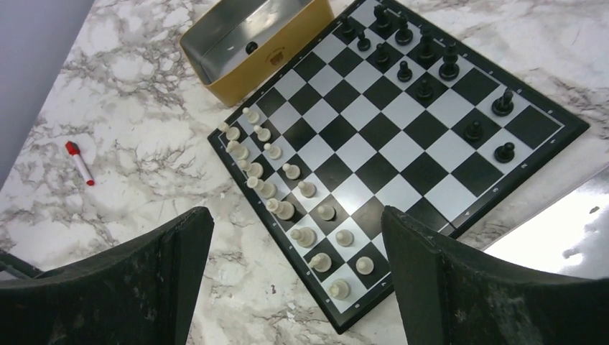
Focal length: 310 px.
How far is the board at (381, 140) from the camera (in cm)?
31.7
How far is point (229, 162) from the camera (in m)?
0.382
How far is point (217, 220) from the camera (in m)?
0.382
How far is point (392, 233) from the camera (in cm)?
12.8
